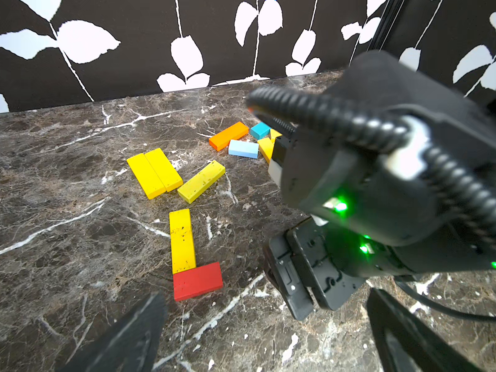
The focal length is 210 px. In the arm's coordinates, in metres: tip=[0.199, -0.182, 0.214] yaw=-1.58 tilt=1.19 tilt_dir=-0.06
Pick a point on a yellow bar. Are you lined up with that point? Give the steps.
Yellow bar: pixel (182, 240)
Spot straight below the gripper: (242, 344)
Error right in the picture ≈ -0.094 m
Error up in the picture ≈ 0.110 m
Picture right, in the arm's axes = (cos(yaw), sin(yaw)) = (cos(-1.58), sin(-1.58)) = (-0.009, -1.000)
Picture up, in the arm's axes = (-sin(yaw), cos(yaw)) = (1.000, -0.009)
Move = error right · picture right + error up · picture up = -0.094 · (-0.009, -1.000) + 0.110 · (1.000, -0.009) = (0.111, 0.093) m
Target = tip + move = (0.199, -0.182) + (0.111, 0.093) = (0.310, -0.089) m
Length of the move = √(0.111² + 0.093²) = 0.145 m
Lined up (within 0.02 m)? 0.145 ≥ 0.02, so no
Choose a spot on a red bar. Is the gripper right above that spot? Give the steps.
Red bar: pixel (197, 281)
Spot straight below the gripper: (242, 344)
Error right in the picture ≈ -0.063 m
Error up in the picture ≈ 0.059 m
Picture right, in the arm's axes = (cos(yaw), sin(yaw)) = (cos(-1.58), sin(-1.58)) = (-0.009, -1.000)
Picture up, in the arm's axes = (-sin(yaw), cos(yaw)) = (1.000, -0.009)
Move = error right · picture right + error up · picture up = -0.063 · (-0.009, -1.000) + 0.059 · (1.000, -0.009) = (0.060, 0.062) m
Target = tip + move = (0.199, -0.182) + (0.060, 0.062) = (0.259, -0.120) m
Length of the move = √(0.060² + 0.062²) = 0.086 m
Lined up (within 0.02 m)? 0.086 ≥ 0.02, so no
